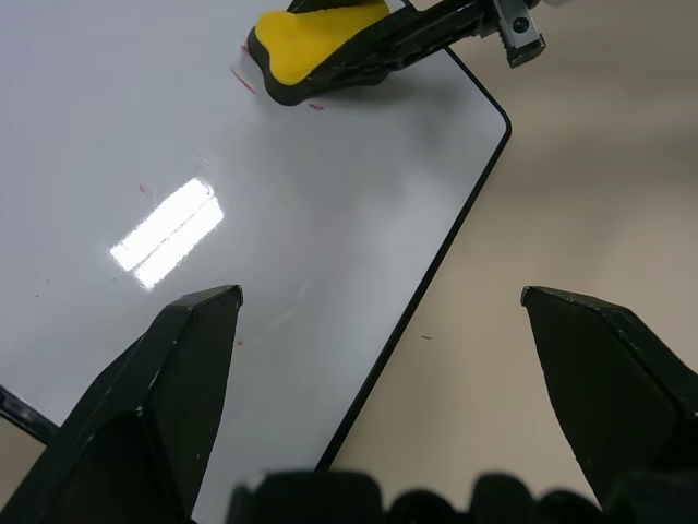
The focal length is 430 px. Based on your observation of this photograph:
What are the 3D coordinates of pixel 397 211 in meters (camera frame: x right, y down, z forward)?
(0.023, -0.025, 0.204)

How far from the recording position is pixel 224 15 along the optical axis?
18.6 cm

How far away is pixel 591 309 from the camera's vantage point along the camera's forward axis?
7.8 cm

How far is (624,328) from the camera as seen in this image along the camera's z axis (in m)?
0.072

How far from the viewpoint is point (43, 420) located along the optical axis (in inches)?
4.64

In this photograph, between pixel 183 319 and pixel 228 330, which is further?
pixel 228 330

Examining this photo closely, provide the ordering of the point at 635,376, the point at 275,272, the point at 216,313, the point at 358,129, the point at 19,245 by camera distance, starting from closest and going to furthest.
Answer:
the point at 635,376 → the point at 216,313 → the point at 19,245 → the point at 275,272 → the point at 358,129

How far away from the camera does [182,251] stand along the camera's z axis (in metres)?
0.149

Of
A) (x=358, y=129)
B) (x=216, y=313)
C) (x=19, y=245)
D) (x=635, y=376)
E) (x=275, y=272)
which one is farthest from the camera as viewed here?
(x=358, y=129)

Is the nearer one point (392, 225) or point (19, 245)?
point (19, 245)

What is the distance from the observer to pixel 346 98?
20.6cm

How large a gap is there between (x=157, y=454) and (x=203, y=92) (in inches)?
5.82

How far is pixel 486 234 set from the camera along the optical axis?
0.731 ft

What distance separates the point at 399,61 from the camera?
0.188 meters

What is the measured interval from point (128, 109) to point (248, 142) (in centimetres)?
4.4

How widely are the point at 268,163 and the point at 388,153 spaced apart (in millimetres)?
63

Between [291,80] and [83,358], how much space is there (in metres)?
0.130

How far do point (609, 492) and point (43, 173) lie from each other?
16.7 cm

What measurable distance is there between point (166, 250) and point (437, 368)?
11.5 centimetres

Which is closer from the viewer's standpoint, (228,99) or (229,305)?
(229,305)

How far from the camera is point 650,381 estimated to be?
0.209ft

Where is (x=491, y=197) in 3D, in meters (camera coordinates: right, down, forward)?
(0.079, -0.037, 0.238)

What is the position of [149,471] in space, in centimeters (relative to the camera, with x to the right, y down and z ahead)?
(-3.0, 3.1, 6.4)
